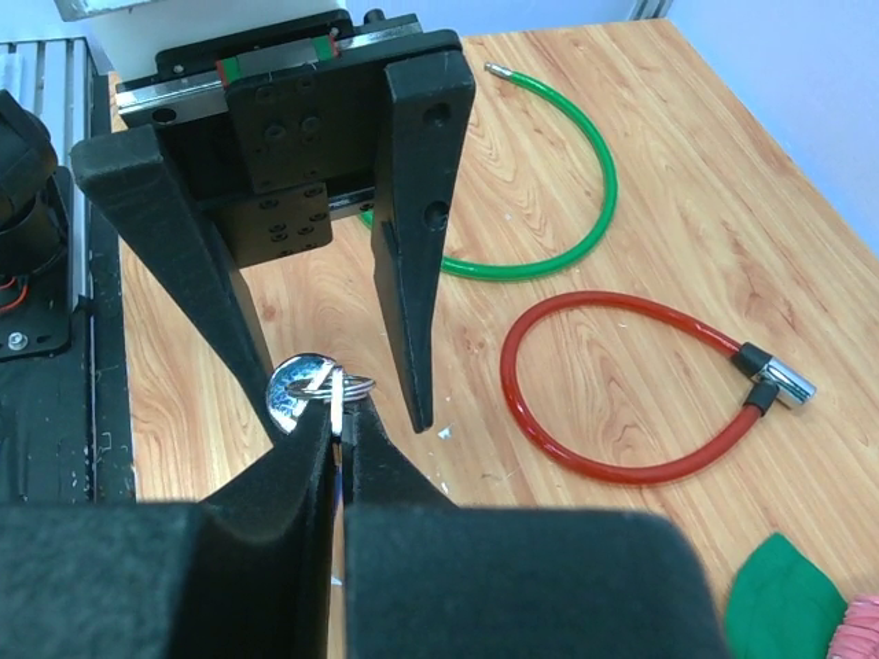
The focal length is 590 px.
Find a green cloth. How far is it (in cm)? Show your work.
Position in the image: (784, 607)
Edge pixels: (729, 596), (841, 596)
Span in the image = 841 - 729 = 112 px
Actual span ≈ 7.9 cm
Depth = focal length × actual span / span in the image = 590 × 7.9 / 112 = 41.6 cm
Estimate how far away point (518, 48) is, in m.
0.713
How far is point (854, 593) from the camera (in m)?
0.407
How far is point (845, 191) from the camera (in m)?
0.599
